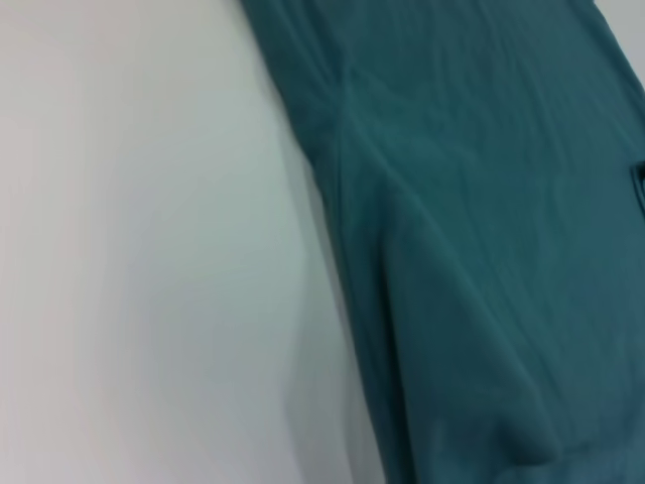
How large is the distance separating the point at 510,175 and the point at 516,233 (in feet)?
0.15

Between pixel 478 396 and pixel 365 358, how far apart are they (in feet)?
0.14

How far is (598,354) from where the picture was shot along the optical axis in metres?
0.33

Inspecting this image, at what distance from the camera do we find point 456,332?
0.23 metres

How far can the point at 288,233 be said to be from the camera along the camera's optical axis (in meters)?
0.25

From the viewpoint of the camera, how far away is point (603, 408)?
308mm

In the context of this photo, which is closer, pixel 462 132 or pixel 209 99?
pixel 209 99

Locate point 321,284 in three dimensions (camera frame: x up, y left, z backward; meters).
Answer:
(-0.016, -0.002, -0.246)

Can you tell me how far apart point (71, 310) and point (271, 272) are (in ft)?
0.25

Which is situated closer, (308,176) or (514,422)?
(514,422)

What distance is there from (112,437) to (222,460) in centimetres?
3.4

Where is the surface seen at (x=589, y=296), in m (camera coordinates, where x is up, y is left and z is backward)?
(-0.029, -0.157, -0.355)

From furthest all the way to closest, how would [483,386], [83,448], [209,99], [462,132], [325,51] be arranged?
[462,132], [325,51], [209,99], [483,386], [83,448]

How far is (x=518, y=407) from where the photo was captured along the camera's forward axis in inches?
8.95

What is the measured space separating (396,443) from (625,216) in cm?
30.4

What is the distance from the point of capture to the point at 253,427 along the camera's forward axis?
7.87 inches

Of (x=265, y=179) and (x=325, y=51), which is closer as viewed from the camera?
(x=265, y=179)

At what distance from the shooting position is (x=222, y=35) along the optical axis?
281mm

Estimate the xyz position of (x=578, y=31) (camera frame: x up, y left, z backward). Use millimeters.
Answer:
(208, -255, -601)

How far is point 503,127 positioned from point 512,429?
8.91 inches

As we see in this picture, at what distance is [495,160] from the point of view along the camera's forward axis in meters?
0.37

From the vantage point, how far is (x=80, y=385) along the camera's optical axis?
17.3cm

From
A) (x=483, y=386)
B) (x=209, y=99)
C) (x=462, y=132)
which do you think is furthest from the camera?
(x=462, y=132)
